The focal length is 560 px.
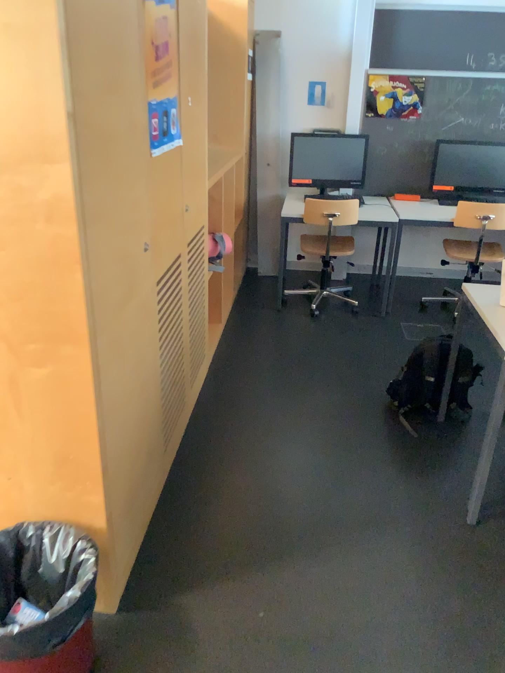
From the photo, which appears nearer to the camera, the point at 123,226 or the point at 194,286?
the point at 123,226

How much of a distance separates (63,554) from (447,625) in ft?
3.88

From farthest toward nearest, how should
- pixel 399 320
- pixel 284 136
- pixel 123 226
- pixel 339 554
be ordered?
pixel 284 136
pixel 399 320
pixel 339 554
pixel 123 226

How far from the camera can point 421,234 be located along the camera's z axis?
4.66 metres

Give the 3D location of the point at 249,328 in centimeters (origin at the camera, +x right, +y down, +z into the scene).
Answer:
(-1, 0, 382)

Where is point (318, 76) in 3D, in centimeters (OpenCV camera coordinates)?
(53, -200, 442)

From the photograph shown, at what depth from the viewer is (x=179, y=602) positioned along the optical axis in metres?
1.79

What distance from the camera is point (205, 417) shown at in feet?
9.10

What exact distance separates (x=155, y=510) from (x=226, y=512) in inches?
10.7

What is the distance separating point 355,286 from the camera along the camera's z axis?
4.59m

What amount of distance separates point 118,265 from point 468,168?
11.4 ft

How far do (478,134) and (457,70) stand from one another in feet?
1.60

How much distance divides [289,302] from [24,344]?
3039mm

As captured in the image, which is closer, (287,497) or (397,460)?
(287,497)

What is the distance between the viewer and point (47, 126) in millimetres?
1150

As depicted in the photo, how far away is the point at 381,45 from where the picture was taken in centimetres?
421

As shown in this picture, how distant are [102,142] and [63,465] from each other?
85 centimetres

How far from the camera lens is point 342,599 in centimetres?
182

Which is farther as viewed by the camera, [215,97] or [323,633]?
[215,97]

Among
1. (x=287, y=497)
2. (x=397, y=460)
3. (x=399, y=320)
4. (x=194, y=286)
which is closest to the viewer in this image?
(x=287, y=497)

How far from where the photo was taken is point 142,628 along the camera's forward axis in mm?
1698

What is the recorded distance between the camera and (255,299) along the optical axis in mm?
4328

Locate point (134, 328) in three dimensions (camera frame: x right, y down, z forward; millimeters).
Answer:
(-373, -2, 1778)
